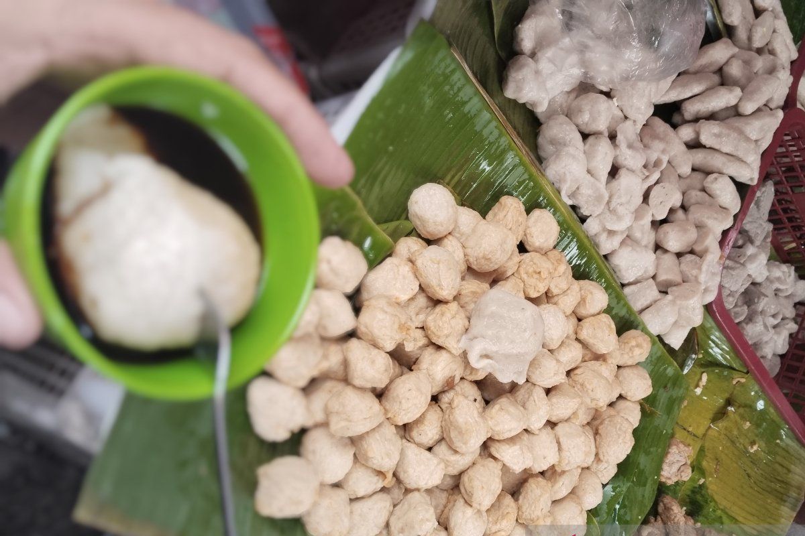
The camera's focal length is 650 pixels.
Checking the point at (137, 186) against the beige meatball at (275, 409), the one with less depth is the point at (137, 186).
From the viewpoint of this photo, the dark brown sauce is 0.24 meters away.
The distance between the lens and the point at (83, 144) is 0.21 meters.
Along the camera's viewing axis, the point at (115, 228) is 0.22 meters out.
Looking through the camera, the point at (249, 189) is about 0.25 meters away.
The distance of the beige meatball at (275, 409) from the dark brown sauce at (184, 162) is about 0.13 meters.
